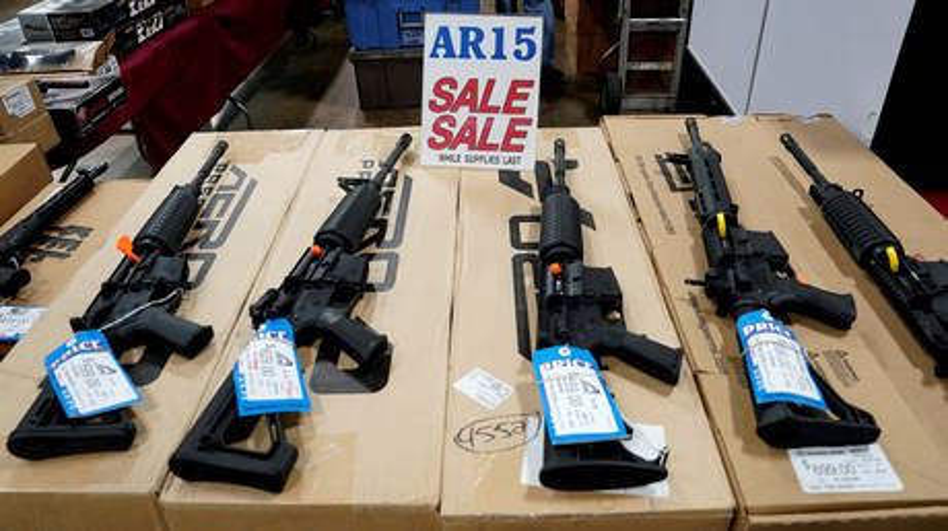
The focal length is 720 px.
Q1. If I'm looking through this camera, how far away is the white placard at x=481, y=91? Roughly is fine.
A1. 1.29 m.

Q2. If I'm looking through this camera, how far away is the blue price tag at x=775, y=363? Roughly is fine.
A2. 0.83 m.

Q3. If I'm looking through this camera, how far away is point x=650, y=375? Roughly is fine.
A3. 0.90 m.

